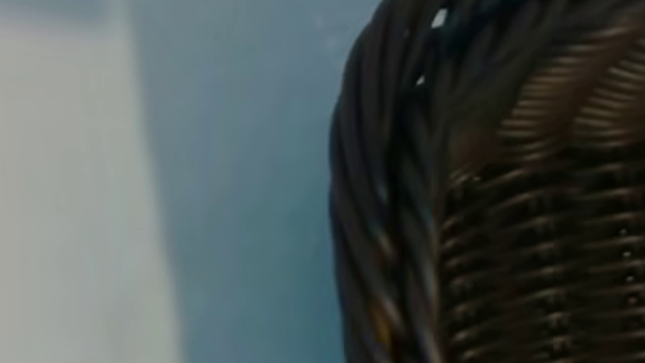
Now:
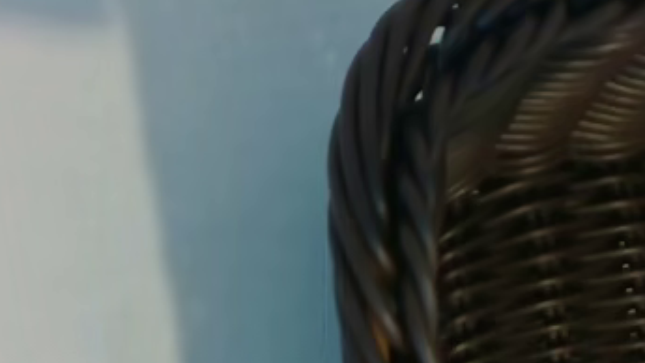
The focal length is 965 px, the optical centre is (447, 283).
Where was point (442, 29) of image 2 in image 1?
[444, 11]
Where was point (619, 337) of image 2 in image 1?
[621, 325]
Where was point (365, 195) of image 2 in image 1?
[366, 180]
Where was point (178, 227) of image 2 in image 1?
[178, 214]
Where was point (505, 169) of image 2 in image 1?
[507, 155]
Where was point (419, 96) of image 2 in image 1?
[421, 80]
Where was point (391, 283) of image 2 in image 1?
[393, 269]
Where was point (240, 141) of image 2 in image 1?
[240, 127]
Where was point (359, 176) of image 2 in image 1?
[361, 161]
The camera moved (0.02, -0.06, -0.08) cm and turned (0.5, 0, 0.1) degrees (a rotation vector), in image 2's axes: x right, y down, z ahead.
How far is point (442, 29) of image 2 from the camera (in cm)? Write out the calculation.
Same point in image 1: (444, 11)
Lens distortion: small
Without the rotation = (444, 11) rotated by (-0.5, 0, -0.1) degrees = (444, 20)
Parallax in y = 20 - 29 = -9 px, too small to triangulate
Depth ≈ 11.5 cm
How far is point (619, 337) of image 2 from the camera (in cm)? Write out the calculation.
Same point in image 1: (621, 325)
Lens distortion: small
Without the rotation = (621, 325) rotated by (-0.5, 0, -0.1) degrees = (621, 333)
Parallax in y = 333 - 337 = -4 px, too small to triangulate
Depth ≈ 18.7 cm
